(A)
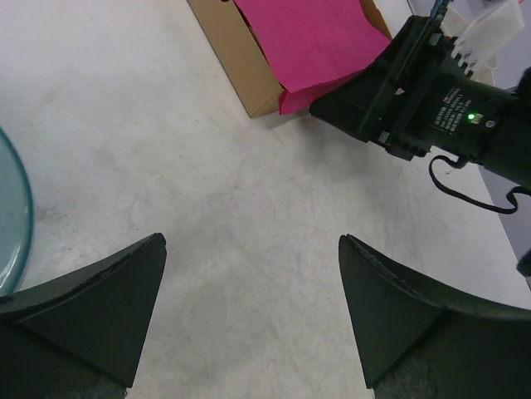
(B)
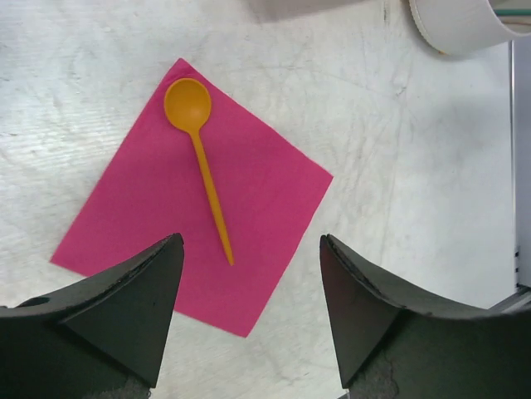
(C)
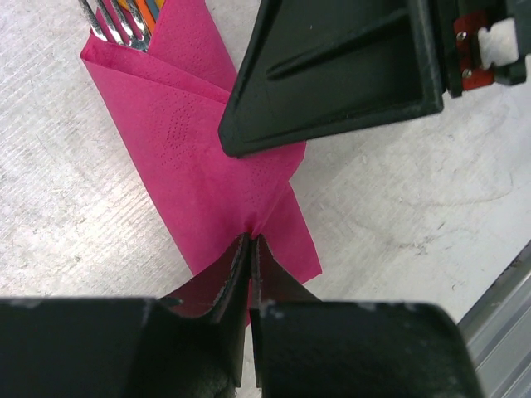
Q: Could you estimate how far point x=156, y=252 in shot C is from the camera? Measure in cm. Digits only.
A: 17.8
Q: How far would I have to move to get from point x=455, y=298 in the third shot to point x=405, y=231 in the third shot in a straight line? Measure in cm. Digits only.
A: 5.9
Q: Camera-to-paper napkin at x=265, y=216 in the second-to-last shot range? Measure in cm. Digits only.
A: 33.8
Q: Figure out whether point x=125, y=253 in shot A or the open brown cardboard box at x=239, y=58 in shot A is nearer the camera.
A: point x=125, y=253 in shot A
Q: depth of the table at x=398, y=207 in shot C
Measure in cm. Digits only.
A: 20.4
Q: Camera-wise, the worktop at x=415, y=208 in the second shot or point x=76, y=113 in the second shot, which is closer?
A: point x=76, y=113 in the second shot
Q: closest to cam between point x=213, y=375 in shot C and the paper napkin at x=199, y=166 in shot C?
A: point x=213, y=375 in shot C
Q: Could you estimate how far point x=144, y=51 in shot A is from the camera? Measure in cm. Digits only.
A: 28.6
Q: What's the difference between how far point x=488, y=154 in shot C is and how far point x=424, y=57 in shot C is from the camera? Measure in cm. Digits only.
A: 14.1
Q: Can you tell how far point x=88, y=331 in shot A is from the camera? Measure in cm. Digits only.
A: 8.5
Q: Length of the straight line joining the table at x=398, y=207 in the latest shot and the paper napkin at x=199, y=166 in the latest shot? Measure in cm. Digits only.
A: 12.5
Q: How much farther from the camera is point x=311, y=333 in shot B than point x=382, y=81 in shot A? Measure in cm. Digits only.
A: 10.8
